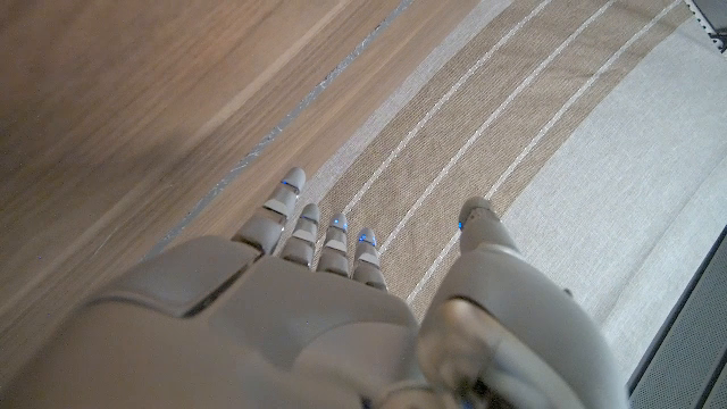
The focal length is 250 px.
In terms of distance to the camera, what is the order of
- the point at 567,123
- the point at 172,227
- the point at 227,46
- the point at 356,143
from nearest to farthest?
the point at 227,46
the point at 172,227
the point at 356,143
the point at 567,123

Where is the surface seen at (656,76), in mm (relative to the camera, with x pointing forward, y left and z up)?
(658, -750, 329)

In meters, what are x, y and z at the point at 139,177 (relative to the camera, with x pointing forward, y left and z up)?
(0.169, 0.153, 0.022)

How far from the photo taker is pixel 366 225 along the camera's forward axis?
53.5 centimetres

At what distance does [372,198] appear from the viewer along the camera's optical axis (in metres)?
0.543

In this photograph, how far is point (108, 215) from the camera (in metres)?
0.171

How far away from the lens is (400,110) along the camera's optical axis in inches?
22.49

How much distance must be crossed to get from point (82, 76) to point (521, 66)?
0.765m

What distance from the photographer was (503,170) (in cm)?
58.4

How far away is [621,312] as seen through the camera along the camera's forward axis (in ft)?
1.938

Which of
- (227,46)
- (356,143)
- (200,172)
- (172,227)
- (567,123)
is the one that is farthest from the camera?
(567,123)

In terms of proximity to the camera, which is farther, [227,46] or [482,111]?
[482,111]

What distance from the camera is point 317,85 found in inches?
10.77

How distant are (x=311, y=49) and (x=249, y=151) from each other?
0.110 metres

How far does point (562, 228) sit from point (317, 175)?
1.888 ft

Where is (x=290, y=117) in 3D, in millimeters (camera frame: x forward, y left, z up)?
(276, 85, 97)

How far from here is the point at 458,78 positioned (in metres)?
0.595

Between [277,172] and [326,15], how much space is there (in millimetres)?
206

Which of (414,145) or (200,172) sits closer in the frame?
(200,172)

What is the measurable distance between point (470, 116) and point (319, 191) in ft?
1.259

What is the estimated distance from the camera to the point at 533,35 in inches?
24.81

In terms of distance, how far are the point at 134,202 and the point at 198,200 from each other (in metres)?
0.065
